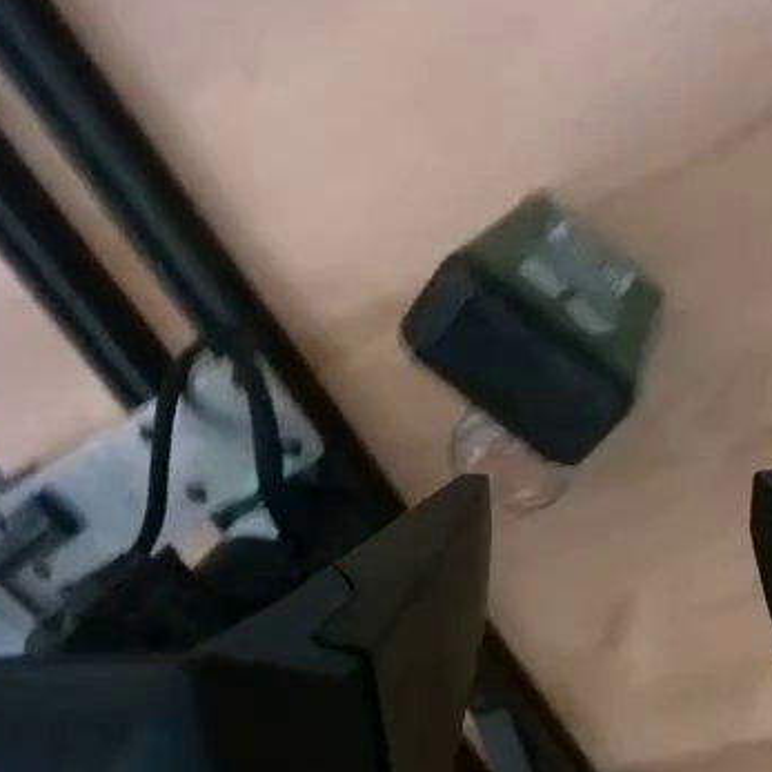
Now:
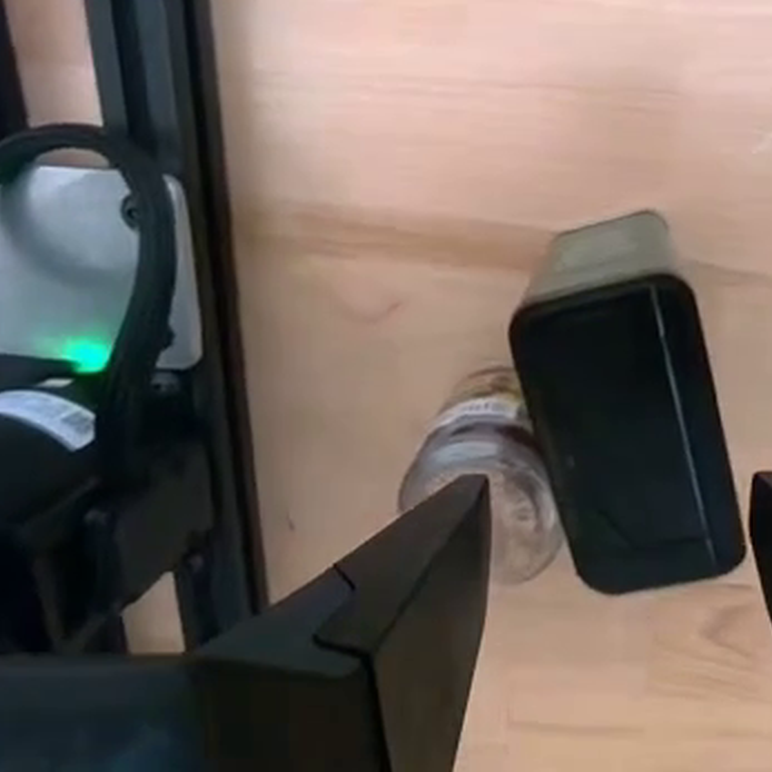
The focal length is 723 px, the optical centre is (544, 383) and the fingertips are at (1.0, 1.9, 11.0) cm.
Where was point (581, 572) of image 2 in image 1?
[560, 461]
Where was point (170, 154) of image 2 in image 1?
[241, 335]
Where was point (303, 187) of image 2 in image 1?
[331, 307]
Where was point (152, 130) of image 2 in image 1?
[223, 327]
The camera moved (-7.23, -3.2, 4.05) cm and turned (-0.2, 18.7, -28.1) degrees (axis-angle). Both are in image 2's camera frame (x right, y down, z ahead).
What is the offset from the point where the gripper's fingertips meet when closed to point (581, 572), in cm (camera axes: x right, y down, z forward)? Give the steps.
Same point in image 1: (560, 461)
Lens distortion: small
Corrected for the turn = (560, 461) rotated by (0.2, -18.7, 28.1) degrees = (286, 402)
Shift in x = 286 - 581 = -295 px
Pixels from centre = 286 - 544 = -258 px
Depth = (focal length * move right - pixels from centre * move ahead) / shift = (723 * (-7.23) - (-258) * 4.05) / (-295) = (-5227.29 - (-1044.9)) / (-295) = -4182.39 / (-295) = 14.2 cm
Right of the camera = (x - centre x) * depth / focal length = (581 - 544) * 14.2 / 723 = 0.7 cm
Down from the camera = (y - centre y) * depth / focal length = (572 - 383) * 14.2 / 723 = 3.7 cm
Offset = (right, down, depth) - fingertips = (0.7, 3.7, 14.2) - (1.0, 1.9, 11.0) = (-0.3, 1.8, 3.2) cm
Between the fingers? no
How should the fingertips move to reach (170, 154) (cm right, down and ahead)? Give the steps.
Same point in image 1: (241, 335)
Lens distortion: small
Corrected for the turn = (241, 335) rotated by (0.2, -18.7, 28.1) degrees = (-4, 91)
Shift in x = -4 - 170 = -174 px
Pixels from centre = -4 - 544 = -548 px
Depth = (focal length * move right - pixels from centre * move ahead) / shift = (723 * (-7.23) - (-548) * 4.05) / (-174) = (-5227.29 - (-2219.4)) / (-174) = -3007.89 / (-174) = 17.3 cm
Right of the camera ~ -9.1 cm
Down from the camera ~ -5.5 cm
Offset = (right, down, depth) - fingertips = (-9.1, -5.5, 17.3) - (1.0, 1.9, 11.0) = (-10.1, -7.4, 6.3) cm
Between the fingers? no
